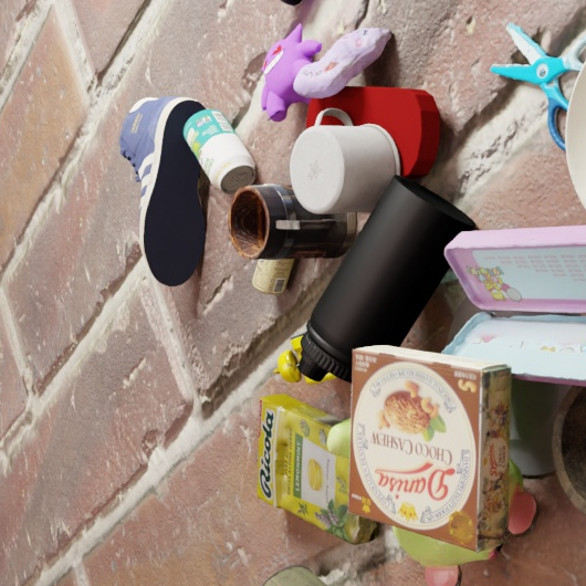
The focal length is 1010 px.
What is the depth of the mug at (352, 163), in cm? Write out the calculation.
Edges: (288, 168), (401, 168)
Actual span ≈ 10.4 cm
Span in pixels = 401 - 288 = 113 px
Distance from the camera = focal length * actual span / span in pixels = 1010 * 10.4 / 113 = 93.0 cm
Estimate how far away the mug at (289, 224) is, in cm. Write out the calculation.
Edges: (228, 221), (356, 221)
Actual span ≈ 13.0 cm
Span in pixels = 356 - 228 = 128 px
Distance from the camera = focal length * actual span / span in pixels = 1010 * 13.0 / 128 = 102.6 cm
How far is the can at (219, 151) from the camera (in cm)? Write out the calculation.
Edges: (195, 112), (244, 186)
Actual span ≈ 10.4 cm
Span in pixels = sqrt((244 - 195)^2 + (186 - 112)^2) = 89 px
Distance from the camera = focal length * actual span / span in pixels = 1010 * 10.4 / 89 = 118.0 cm
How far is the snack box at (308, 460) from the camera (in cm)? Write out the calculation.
Edges: (264, 396), (370, 540)
Actual span ≈ 19.3 cm
Span in pixels = sqrt((370 - 264)^2 + (540 - 396)^2) = 179 px
Distance from the camera = focal length * actual span / span in pixels = 1010 * 19.3 / 179 = 108.9 cm
